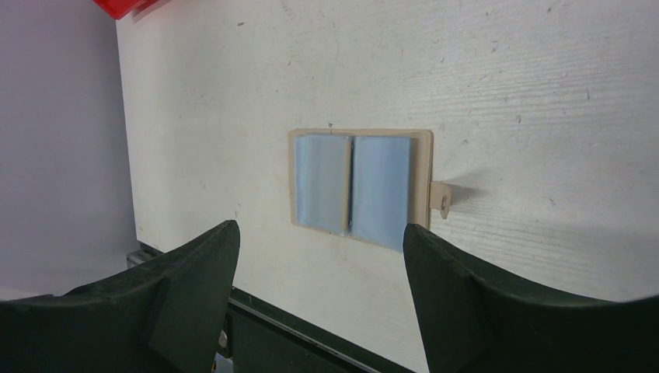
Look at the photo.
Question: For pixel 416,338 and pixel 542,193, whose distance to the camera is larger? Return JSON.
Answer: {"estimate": "pixel 416,338"}

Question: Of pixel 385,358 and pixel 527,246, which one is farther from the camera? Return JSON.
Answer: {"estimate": "pixel 385,358"}

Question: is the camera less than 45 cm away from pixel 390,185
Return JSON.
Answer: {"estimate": true}

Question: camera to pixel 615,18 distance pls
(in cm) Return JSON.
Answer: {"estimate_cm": 19.0}

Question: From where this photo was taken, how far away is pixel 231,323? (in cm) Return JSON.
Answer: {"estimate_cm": 49.6}

